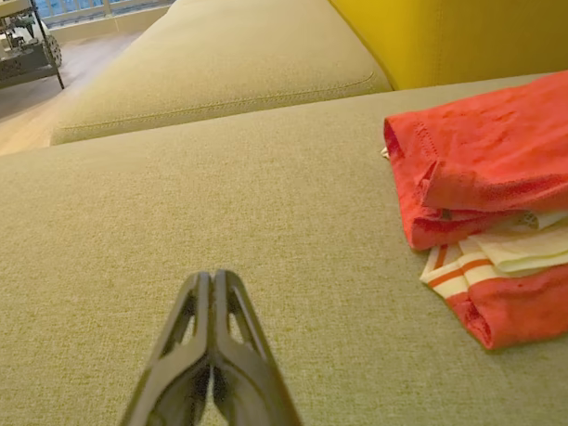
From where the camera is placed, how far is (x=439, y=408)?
7.82 inches

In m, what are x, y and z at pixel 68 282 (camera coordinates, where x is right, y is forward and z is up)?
(-0.134, 0.272, -0.044)

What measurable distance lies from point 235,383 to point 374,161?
0.959 feet

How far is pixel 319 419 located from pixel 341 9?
1105 mm

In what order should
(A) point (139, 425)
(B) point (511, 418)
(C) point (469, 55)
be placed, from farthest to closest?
1. (C) point (469, 55)
2. (B) point (511, 418)
3. (A) point (139, 425)

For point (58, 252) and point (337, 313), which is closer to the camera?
point (337, 313)

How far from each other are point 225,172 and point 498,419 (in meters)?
0.239

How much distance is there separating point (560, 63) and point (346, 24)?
47.0cm

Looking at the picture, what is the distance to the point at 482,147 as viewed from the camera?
0.914ft

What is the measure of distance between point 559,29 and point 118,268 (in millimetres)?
583

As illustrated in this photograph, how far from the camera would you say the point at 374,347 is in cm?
22.1

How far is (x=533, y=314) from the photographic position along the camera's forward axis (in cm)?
21.7

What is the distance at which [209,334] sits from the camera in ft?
0.270

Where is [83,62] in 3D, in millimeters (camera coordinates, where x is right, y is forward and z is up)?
(-1227, 2670, 929)

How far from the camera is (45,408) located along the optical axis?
0.687 ft

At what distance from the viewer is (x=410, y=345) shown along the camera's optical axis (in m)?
0.221

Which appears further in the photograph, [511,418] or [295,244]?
[295,244]

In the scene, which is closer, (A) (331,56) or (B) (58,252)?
(B) (58,252)

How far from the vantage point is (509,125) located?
281 millimetres

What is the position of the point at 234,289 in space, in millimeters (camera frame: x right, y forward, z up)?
(-10, 97, -16)

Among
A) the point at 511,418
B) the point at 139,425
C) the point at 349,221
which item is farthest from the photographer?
the point at 349,221

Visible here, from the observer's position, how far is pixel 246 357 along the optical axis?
0.078 meters

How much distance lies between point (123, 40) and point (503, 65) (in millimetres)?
3017
